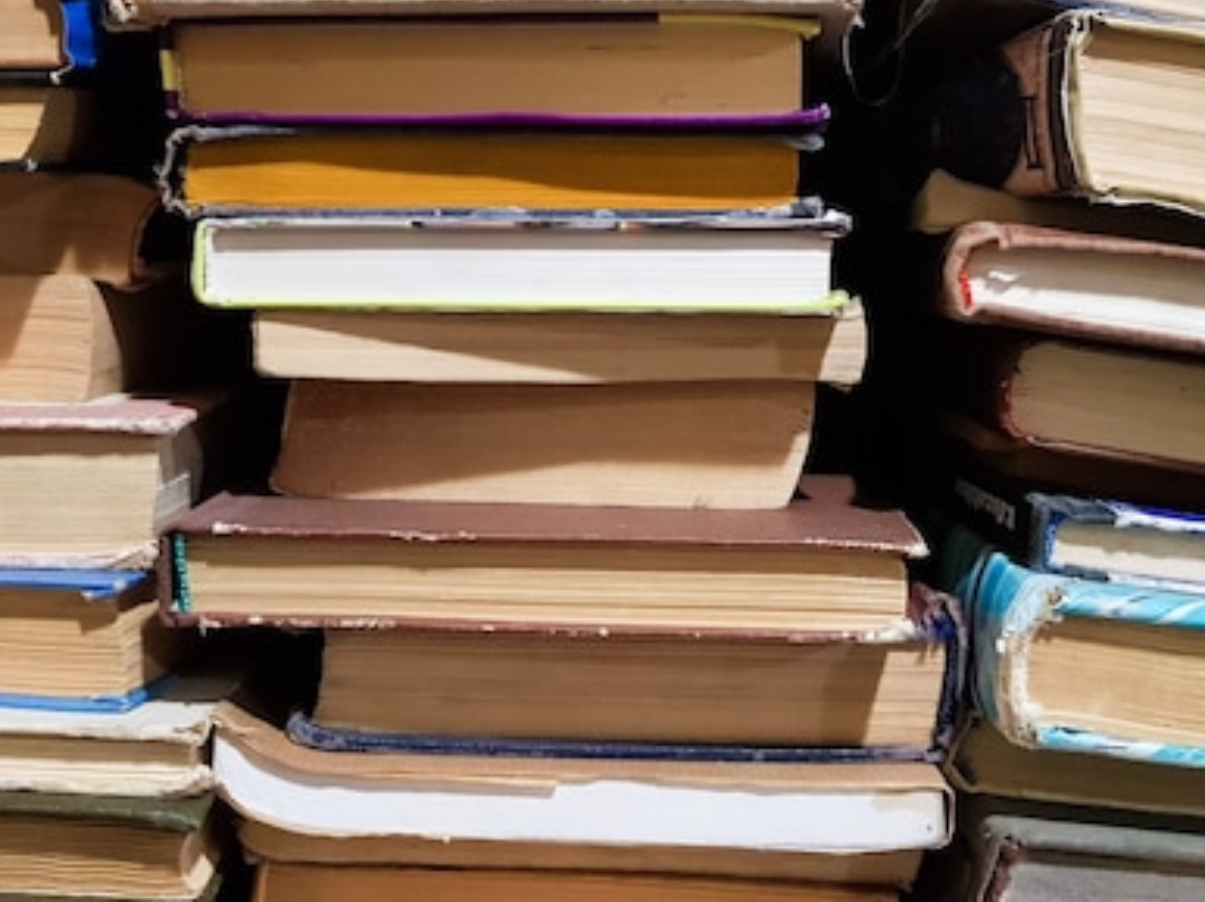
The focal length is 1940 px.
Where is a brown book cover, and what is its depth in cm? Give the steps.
Location: (541, 563)
Endpoints: (167, 563), (916, 557)
Span in the image = √((916 - 167)² + (563 - 557)²) = 749 px
True span ≈ 14.7 cm
Distance = focal length × true span / span in the image = 1940 × 14.7 / 749 = 38.1 cm
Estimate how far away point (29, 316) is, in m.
0.41
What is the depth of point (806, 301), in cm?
37.9
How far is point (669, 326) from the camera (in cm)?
38.9
